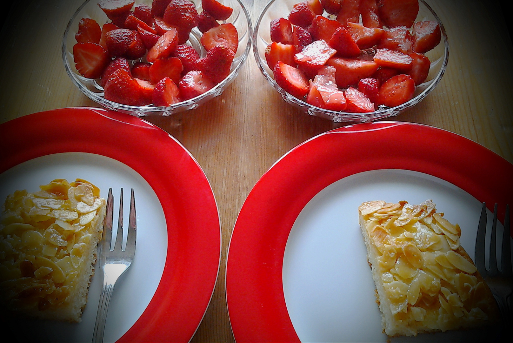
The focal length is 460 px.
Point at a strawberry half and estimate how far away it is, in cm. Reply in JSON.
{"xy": [291, 80], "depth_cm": 32.8}
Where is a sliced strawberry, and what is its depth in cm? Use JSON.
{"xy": [351, 70], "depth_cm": 33.6}
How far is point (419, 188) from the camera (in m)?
0.320
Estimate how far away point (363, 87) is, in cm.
33.2
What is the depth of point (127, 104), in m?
0.329
